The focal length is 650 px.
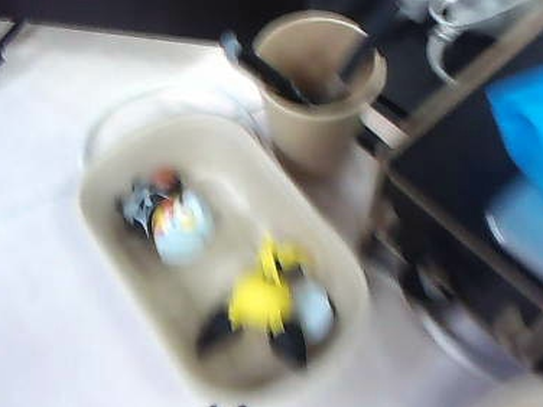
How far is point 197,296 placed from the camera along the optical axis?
0.403m

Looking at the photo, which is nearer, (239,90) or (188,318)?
(188,318)

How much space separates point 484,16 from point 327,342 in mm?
241

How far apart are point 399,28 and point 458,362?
25.6cm

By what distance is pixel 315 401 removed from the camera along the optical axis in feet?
1.233

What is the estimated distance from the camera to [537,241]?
0.289 metres

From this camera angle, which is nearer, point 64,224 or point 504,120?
point 504,120

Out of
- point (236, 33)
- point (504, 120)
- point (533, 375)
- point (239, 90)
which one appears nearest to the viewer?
point (504, 120)

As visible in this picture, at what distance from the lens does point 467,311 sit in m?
0.345

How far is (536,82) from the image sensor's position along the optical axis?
284 millimetres

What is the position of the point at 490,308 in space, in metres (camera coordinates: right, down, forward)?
(0.108, 0.051, 0.325)

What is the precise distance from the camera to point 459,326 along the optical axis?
0.390m

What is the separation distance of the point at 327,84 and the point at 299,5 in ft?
0.168

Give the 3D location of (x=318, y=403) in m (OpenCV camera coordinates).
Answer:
(0.026, 0.111, 0.375)

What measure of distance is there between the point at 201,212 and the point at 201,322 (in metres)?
0.065

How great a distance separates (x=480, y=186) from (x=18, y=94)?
0.341 m

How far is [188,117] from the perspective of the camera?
0.410 m

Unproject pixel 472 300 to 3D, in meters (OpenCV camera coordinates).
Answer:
(0.102, 0.049, 0.333)

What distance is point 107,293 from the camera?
16.11 inches

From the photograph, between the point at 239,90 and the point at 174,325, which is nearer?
the point at 174,325

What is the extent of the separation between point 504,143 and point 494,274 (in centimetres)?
6.5

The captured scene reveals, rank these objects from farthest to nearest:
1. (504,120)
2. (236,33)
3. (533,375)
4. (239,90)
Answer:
1. (239,90)
2. (236,33)
3. (533,375)
4. (504,120)

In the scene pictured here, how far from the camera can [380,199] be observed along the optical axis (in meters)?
0.340
